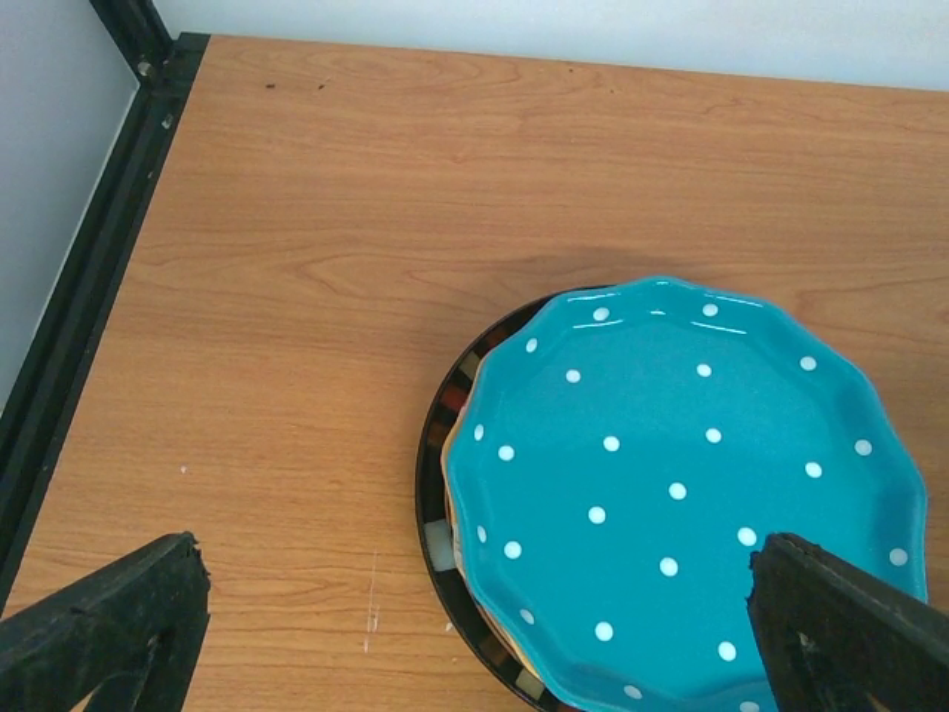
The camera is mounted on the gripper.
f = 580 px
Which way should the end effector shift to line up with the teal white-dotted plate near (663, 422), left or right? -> right
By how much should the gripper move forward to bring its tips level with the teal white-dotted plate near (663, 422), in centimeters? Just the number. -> 16.2
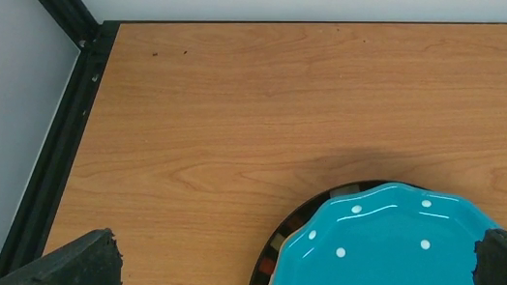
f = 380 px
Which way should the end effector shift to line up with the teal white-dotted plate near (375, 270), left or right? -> right
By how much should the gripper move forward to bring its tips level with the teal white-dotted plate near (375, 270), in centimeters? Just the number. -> 13.2
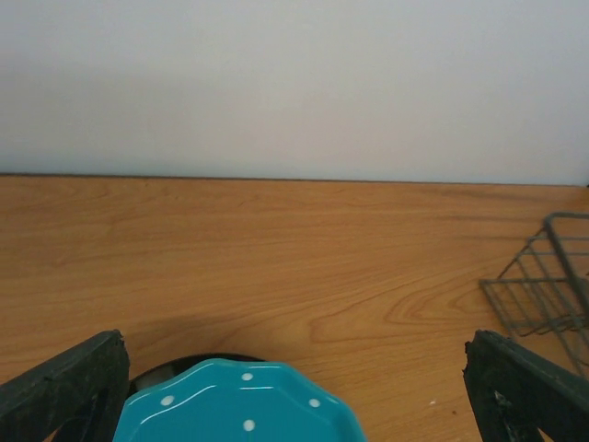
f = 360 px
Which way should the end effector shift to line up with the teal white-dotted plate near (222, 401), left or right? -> left
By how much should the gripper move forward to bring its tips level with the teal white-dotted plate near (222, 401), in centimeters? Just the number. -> 9.7
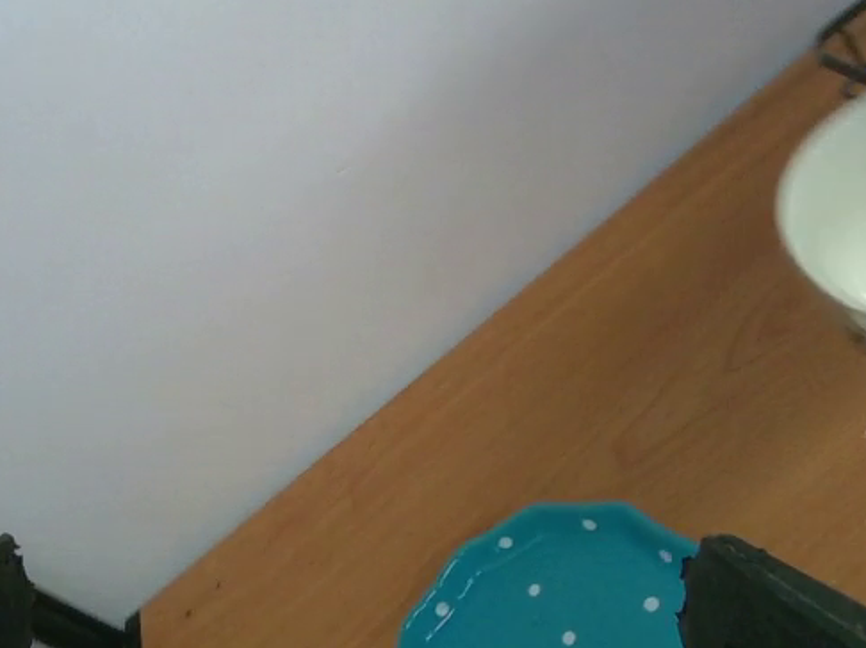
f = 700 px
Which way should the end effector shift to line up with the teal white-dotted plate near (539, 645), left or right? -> right
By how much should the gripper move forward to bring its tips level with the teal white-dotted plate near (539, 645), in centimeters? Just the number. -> 18.3
